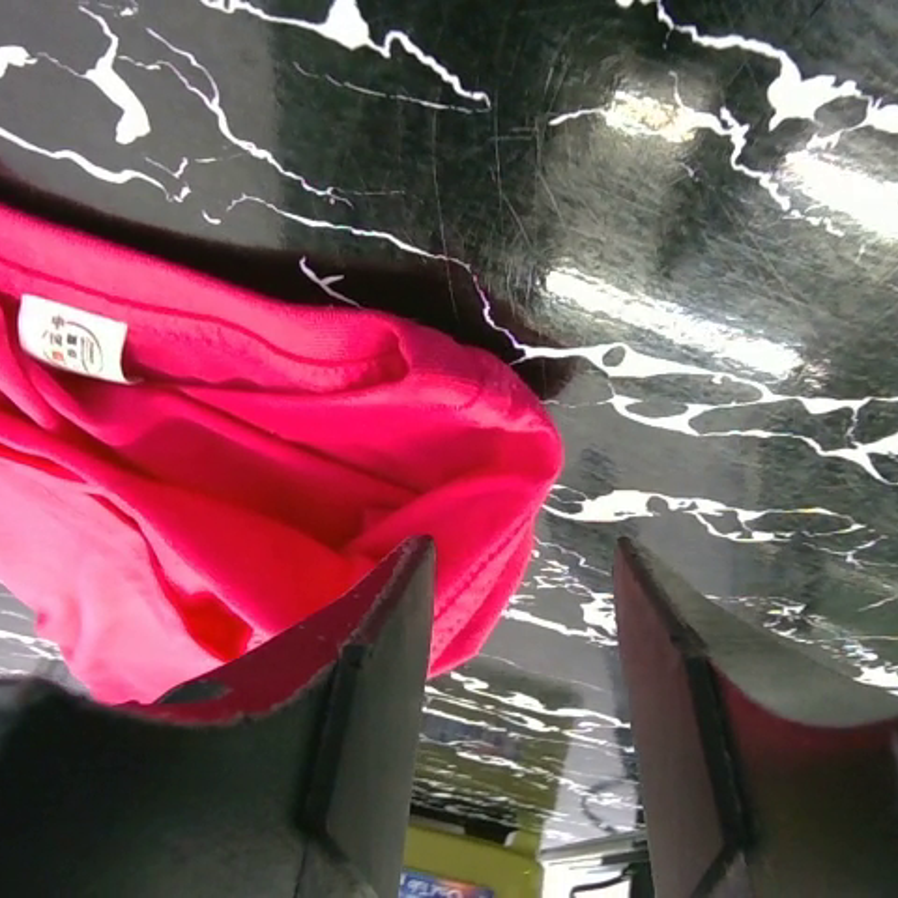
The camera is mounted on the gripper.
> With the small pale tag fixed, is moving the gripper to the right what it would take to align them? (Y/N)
N
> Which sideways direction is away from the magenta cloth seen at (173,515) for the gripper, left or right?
Right
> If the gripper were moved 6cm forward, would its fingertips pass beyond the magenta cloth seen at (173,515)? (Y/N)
Y
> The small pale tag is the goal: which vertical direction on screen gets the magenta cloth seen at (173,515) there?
Up
